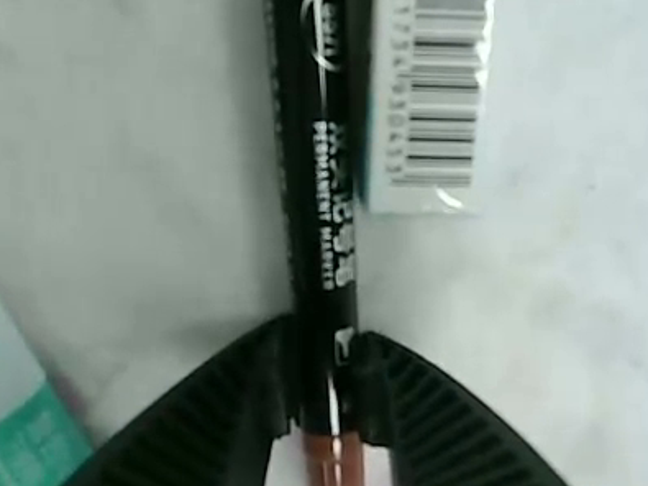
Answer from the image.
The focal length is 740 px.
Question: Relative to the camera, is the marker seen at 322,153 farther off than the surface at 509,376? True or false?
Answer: false

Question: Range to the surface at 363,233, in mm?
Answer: 140 mm

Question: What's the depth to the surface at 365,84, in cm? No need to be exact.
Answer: 13 cm

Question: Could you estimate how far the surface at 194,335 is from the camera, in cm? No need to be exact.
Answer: 15 cm

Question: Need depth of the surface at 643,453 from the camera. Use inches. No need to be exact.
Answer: 6 in

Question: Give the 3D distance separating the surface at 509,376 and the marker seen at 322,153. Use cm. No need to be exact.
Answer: 6 cm

